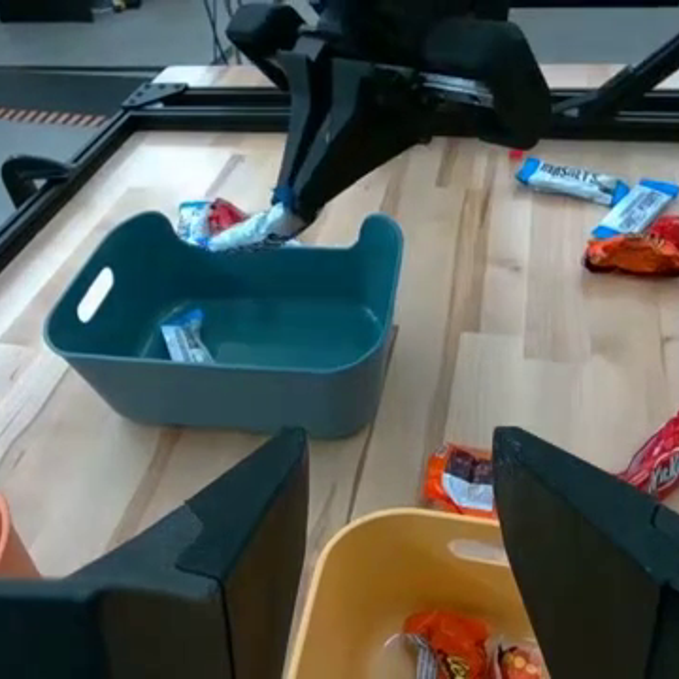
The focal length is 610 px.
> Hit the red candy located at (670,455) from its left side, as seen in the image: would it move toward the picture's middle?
no
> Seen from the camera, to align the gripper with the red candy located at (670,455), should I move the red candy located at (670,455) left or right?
left
